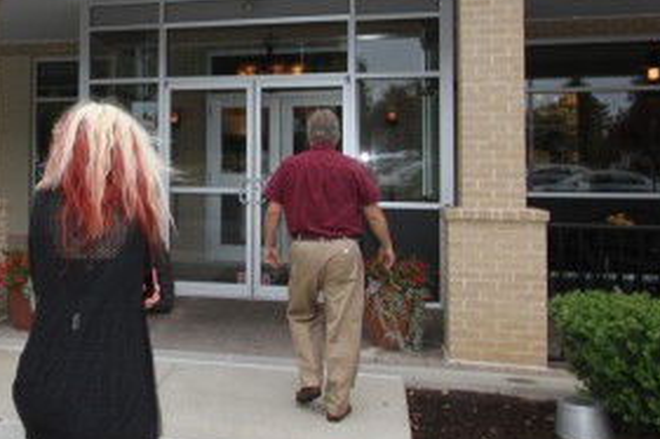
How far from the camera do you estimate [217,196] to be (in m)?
9.16

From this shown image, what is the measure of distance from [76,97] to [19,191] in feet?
5.82

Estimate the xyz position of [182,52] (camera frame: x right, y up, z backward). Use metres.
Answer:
(-1.67, 1.89, -8.96)

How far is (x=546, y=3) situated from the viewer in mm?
9781

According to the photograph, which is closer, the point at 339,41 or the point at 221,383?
the point at 221,383

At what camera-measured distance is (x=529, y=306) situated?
22.1 ft

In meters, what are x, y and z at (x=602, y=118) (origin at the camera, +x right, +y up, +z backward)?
(3.32, 1.34, -11.28)

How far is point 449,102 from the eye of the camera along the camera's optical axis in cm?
858

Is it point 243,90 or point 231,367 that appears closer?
point 231,367

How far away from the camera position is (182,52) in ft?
29.4

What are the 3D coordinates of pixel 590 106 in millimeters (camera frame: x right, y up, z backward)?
(3191, 1491, -11289)

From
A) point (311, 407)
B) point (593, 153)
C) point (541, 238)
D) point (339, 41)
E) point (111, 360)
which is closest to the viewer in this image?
point (111, 360)

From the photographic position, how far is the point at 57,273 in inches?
87.8

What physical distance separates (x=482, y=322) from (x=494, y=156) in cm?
128

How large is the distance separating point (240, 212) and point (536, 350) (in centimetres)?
359

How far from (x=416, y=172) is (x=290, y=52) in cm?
185

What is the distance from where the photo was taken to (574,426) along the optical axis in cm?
517

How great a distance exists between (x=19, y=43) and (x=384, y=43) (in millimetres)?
6002

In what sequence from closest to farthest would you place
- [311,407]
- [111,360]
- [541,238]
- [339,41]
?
1. [111,360]
2. [311,407]
3. [541,238]
4. [339,41]

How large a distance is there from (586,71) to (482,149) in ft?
16.8

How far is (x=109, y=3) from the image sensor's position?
8.83 metres

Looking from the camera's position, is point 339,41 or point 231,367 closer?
point 231,367

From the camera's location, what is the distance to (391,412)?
5509 mm
